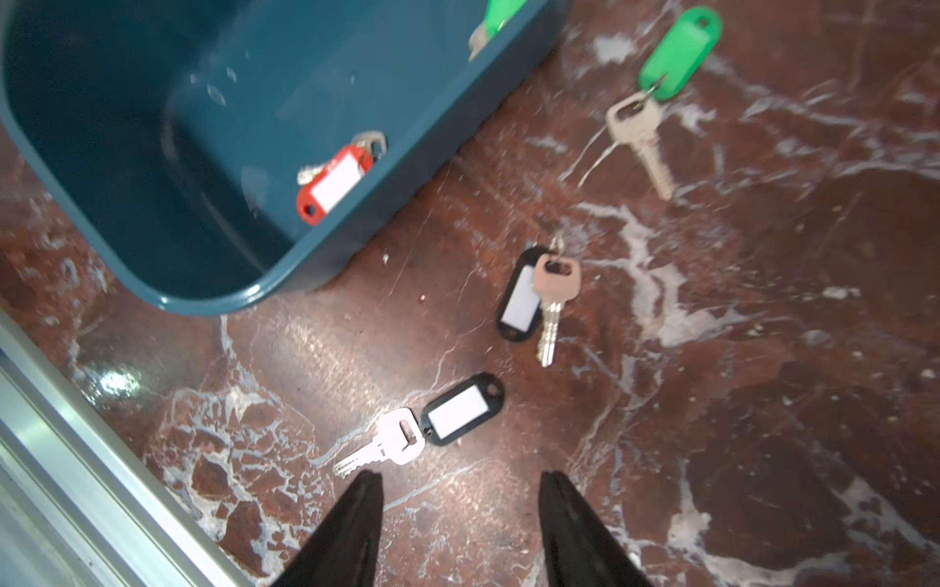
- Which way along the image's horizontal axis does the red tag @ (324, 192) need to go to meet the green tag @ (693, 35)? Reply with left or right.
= right
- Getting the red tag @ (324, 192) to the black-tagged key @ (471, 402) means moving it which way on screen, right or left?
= right
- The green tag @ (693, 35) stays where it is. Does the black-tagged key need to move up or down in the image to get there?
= up
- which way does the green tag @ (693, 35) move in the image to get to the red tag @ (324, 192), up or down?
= down
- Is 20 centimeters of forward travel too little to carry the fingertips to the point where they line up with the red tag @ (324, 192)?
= no
